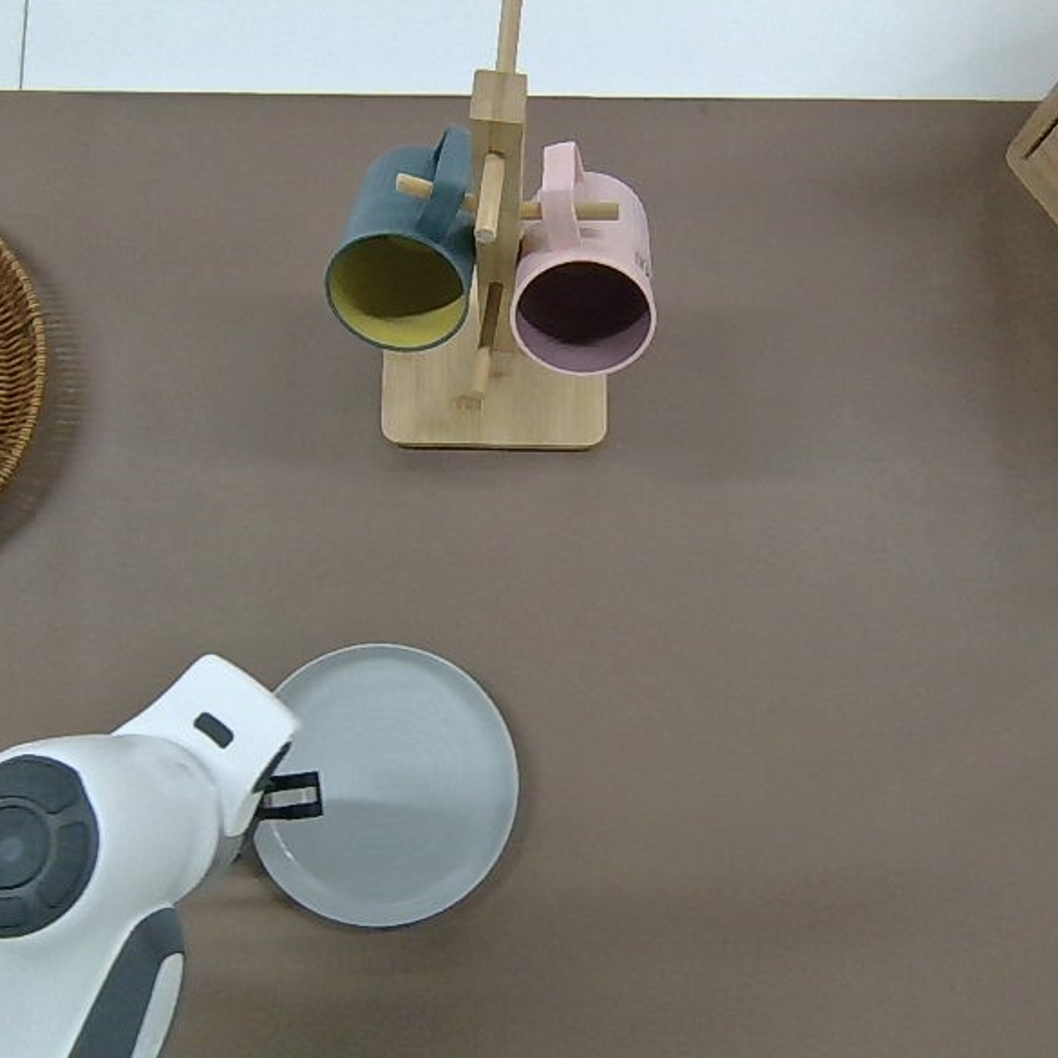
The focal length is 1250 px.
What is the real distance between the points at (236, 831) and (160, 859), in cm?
9.7
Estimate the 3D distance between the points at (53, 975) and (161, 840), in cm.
6.8
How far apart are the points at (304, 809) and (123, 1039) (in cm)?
23.6
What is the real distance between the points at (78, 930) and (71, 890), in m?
0.02
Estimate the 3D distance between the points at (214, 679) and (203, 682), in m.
0.006
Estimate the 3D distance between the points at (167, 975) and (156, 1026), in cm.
2.5
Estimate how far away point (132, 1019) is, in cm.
52.9
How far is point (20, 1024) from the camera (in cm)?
50.3
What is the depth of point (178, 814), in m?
0.56
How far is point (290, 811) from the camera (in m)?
0.76
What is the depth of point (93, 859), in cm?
49.3
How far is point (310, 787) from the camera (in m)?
0.75
